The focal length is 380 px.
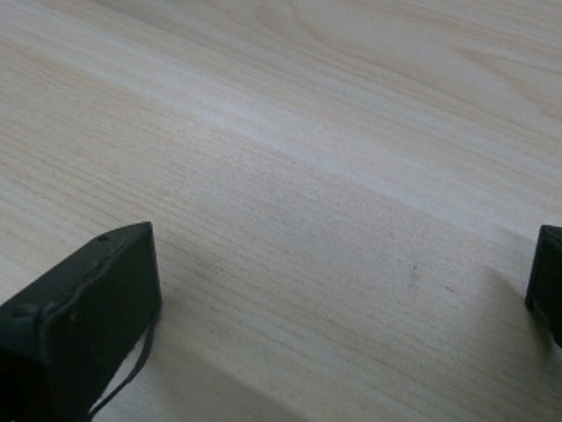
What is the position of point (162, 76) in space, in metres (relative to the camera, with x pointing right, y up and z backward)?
(-0.041, 0.047, -0.136)

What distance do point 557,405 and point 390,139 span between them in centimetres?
8.1

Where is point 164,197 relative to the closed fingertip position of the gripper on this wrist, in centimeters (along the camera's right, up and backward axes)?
(-5.1, 1.0, -0.3)

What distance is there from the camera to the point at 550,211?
0.341 feet

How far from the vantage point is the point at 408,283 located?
0.097m

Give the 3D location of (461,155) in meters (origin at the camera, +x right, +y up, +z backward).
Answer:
(0.056, 0.017, -0.114)

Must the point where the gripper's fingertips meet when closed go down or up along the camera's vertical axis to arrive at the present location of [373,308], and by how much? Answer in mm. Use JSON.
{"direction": "down", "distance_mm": 18}

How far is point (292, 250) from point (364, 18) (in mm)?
99

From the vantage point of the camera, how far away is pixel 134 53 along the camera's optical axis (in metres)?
0.143

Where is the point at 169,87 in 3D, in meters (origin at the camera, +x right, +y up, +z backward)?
(-0.038, 0.043, -0.134)

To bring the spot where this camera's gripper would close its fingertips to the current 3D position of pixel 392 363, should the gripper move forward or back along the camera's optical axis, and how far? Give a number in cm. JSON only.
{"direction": "back", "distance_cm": 2.2}

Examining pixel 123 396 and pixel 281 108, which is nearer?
pixel 123 396

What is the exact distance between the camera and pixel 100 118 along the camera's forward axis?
0.424 feet

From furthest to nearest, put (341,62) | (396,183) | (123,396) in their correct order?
(341,62)
(396,183)
(123,396)

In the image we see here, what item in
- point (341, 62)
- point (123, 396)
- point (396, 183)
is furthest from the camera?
point (341, 62)

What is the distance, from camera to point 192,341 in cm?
9.5

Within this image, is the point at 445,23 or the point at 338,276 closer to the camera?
the point at 338,276

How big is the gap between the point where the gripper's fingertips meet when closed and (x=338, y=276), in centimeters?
1.6

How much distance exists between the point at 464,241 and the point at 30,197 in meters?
0.125

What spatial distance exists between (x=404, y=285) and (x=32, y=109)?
0.431 ft

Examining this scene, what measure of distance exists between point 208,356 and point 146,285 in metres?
0.025

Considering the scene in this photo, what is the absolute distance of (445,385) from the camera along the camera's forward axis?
86 mm

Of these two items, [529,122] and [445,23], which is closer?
[529,122]

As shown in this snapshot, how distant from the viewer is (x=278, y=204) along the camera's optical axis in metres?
0.111

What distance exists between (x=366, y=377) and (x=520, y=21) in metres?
0.144

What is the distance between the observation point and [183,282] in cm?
10.2

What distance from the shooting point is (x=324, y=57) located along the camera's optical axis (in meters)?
0.137
